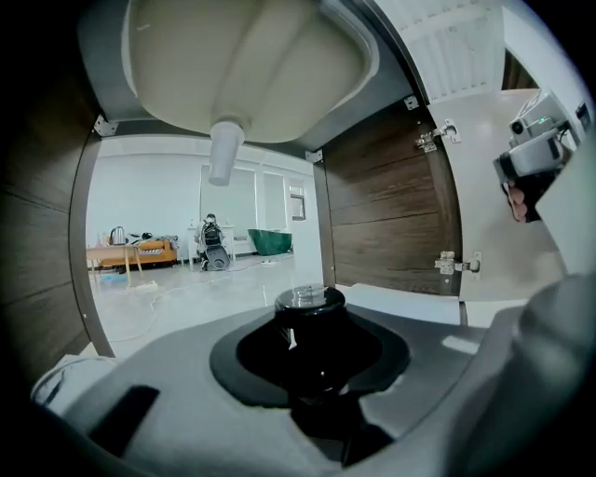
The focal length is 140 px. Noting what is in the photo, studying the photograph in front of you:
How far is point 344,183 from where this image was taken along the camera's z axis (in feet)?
1.519

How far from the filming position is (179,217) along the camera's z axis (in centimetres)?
276.9

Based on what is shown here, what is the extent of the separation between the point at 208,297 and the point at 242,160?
4.119 metres

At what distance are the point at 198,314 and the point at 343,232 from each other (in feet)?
2.997

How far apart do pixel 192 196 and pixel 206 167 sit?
3.058 ft

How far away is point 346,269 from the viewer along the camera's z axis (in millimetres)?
483

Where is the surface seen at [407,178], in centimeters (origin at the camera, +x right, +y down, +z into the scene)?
(27.1, -15.0, 30.0)

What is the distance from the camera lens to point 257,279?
4.795 ft

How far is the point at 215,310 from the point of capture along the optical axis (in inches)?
28.55

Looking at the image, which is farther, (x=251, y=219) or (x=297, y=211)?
(x=297, y=211)

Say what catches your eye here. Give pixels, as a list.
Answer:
- shiny lid (309, 321)

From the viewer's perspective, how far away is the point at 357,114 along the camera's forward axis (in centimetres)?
34.8

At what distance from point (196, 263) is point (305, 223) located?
2816mm

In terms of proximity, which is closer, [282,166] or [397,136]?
[397,136]

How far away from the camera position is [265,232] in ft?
11.272

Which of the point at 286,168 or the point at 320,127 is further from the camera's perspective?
the point at 286,168

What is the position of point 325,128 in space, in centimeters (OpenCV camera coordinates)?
(7.9, -38.1, 42.0)

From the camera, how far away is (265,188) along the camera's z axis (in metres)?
4.402
